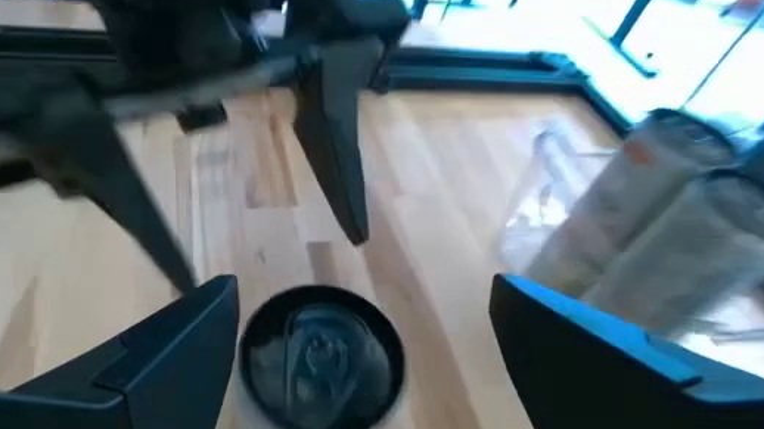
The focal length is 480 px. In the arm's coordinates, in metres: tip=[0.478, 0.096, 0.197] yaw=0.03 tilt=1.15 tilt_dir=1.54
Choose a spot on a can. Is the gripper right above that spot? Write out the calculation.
Can: at (711, 246)
Spot straight below the gripper: (338, 393)
Gap right in the image ≈ 0.200 m
Gap up in the image ≈ 0.098 m
Image right, in the arm's axes = (cos(yaw), sin(yaw)) = (cos(0.03), sin(0.03)) = (1.000, 0.030)
Image up, in the arm's axes = (-sin(yaw), cos(yaw)) = (-0.030, 1.000)
Move = gap right × image right + gap up × image up = 0.200 × (1.000, 0.030) + 0.098 × (-0.030, 1.000) = (0.197, 0.104) m
Target = tip + move = (0.478, 0.096) + (0.197, 0.104) = (0.675, 0.200) m
Distance to move = √(0.197² + 0.104²) = 0.223 m
Lined up (within 0.02 m)? 0.223 ≥ 0.02, so no
